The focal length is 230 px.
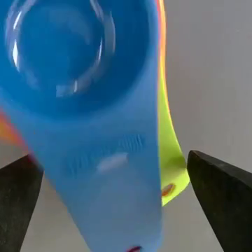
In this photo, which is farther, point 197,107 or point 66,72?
point 197,107

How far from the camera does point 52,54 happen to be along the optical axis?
8.3 centimetres

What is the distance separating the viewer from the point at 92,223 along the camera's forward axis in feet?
0.285

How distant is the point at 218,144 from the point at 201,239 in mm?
65

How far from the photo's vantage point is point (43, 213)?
139 mm

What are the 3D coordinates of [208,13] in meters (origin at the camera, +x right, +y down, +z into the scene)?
(0.054, -0.074, 0.157)

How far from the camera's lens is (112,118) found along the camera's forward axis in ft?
0.240

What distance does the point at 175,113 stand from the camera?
6.03 inches

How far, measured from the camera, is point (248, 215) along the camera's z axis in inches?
2.94

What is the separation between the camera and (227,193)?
0.084 metres

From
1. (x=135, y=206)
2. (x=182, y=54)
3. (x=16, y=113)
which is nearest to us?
(x=16, y=113)

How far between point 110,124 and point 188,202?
0.107m

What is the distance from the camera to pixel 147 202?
9.3 cm

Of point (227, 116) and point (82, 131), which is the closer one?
point (82, 131)

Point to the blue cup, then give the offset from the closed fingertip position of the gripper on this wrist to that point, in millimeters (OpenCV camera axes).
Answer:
[64,64], offset (-21, -42, -25)

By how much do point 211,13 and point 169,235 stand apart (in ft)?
0.489

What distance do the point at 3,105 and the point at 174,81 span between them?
4.48 inches

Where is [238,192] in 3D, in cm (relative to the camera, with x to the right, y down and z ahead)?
(3.6, 2.1, 7.8)
